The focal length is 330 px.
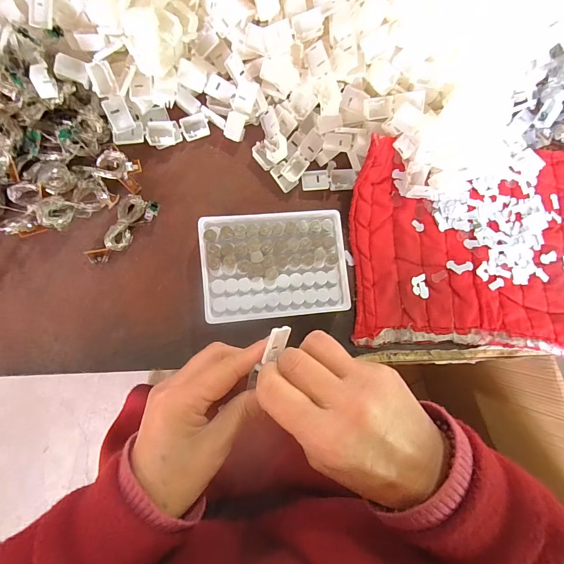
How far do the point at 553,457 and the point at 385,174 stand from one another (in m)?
0.710

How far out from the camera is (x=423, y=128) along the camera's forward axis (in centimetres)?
31.5

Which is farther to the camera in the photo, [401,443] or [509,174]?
[509,174]

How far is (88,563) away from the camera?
0.592ft

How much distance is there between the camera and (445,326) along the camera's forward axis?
340mm

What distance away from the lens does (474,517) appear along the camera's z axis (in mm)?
181

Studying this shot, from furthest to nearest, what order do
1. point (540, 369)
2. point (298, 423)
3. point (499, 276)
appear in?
1. point (540, 369)
2. point (499, 276)
3. point (298, 423)

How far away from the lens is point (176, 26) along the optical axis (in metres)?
0.280

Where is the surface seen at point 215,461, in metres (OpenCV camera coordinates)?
(-0.042, 0.112, 0.208)

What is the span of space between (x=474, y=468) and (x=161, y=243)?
299mm

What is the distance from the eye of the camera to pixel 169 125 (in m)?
0.323

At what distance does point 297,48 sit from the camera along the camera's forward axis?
0.304 metres

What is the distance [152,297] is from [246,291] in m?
0.091

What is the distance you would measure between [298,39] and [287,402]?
1.009ft

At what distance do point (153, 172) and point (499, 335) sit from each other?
39.1cm

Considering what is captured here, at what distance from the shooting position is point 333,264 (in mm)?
310

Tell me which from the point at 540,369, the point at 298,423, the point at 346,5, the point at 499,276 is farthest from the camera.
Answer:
the point at 540,369

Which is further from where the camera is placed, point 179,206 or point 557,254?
point 557,254

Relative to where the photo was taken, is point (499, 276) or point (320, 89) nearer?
point (320, 89)

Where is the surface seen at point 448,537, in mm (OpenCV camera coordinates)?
(90, 138, 180)

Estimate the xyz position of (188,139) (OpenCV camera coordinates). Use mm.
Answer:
(-95, -144, 335)

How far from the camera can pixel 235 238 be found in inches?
11.71
